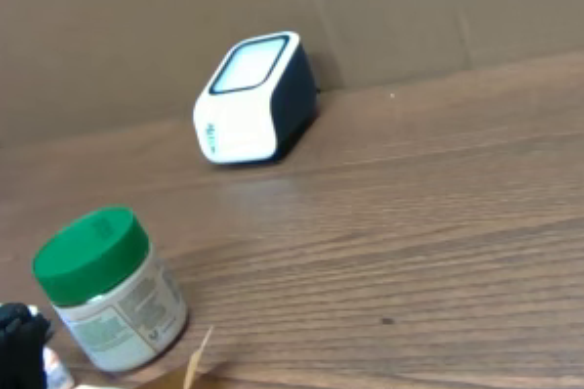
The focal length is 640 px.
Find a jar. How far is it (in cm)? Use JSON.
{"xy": [98, 268], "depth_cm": 36.6}
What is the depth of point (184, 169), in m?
0.65
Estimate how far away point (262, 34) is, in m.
0.72
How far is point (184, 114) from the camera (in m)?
0.81
